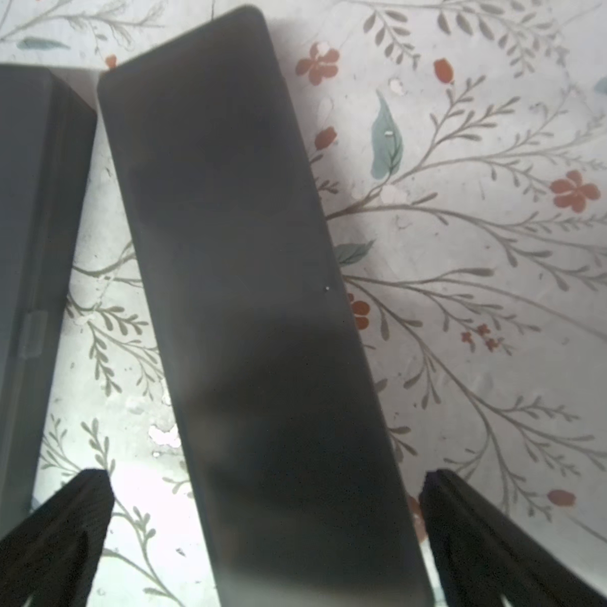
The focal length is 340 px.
Measured from the fingertips, the black case seen at <2, 127> is 16.3 cm away.
